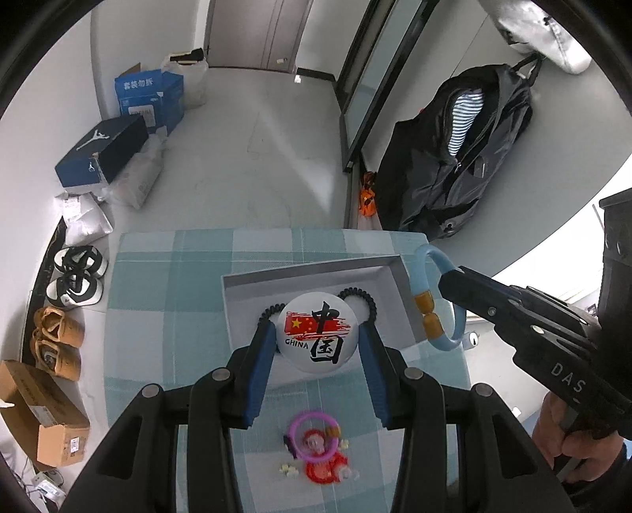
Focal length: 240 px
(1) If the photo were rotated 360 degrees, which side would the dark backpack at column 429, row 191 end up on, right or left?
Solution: right
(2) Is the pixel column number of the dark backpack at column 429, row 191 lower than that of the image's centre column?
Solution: no
